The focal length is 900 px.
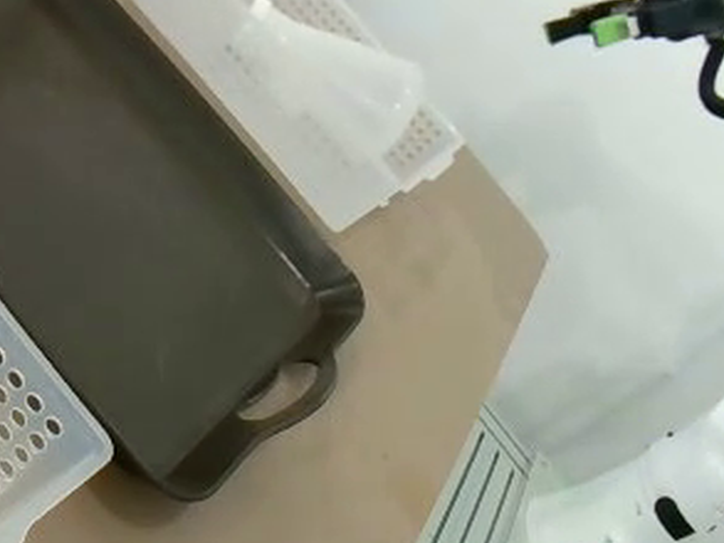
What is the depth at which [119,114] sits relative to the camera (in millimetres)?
587

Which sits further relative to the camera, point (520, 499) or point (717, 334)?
point (717, 334)

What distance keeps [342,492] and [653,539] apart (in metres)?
0.51

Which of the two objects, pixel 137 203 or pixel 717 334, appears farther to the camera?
pixel 717 334

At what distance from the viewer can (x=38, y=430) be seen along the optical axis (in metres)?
0.32

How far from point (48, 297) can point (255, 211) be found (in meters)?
0.21

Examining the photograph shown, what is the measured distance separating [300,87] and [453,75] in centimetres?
107.2

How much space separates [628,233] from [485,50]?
43.9 cm

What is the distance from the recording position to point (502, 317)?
891 mm

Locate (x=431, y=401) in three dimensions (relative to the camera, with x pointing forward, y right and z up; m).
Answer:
(0.682, 0.054, -0.098)

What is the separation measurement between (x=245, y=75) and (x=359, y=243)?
6.58 inches

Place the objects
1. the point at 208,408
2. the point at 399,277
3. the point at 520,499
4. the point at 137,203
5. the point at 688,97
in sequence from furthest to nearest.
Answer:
1. the point at 688,97
2. the point at 520,499
3. the point at 399,277
4. the point at 137,203
5. the point at 208,408

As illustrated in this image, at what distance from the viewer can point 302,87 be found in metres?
0.68

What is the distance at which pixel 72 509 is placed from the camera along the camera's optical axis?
0.38 meters

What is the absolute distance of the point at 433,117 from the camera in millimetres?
870

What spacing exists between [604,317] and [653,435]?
0.27 meters

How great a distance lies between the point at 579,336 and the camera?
1.78 meters

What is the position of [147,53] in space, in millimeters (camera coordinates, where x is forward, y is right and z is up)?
(624, -151, 161)

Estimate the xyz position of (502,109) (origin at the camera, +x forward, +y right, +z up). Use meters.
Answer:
(1.699, 0.275, 0.311)

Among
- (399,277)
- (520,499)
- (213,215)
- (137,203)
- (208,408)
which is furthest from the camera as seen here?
(520,499)

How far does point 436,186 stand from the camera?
3.127 feet

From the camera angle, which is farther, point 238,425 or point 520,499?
point 520,499

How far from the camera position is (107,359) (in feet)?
1.48
